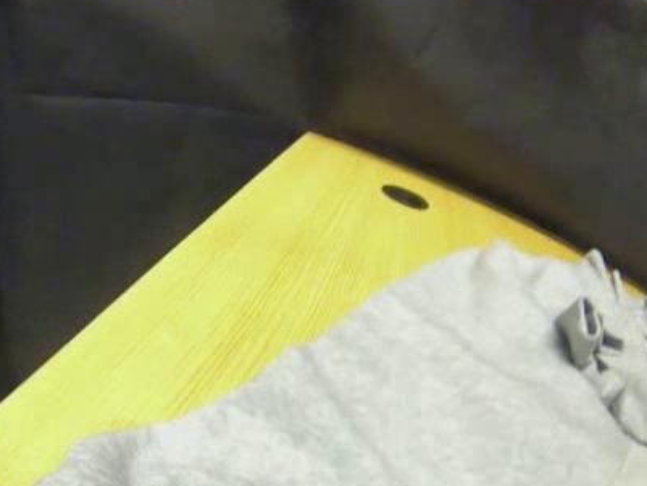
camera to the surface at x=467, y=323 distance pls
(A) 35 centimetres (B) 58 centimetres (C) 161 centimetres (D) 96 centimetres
(A) 35 centimetres
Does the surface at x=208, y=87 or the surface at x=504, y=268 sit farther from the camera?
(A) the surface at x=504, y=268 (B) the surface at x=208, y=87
(B) the surface at x=208, y=87
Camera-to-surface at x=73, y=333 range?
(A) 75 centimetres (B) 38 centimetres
(A) 75 centimetres
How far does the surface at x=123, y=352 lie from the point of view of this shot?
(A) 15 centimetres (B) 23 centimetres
(B) 23 centimetres
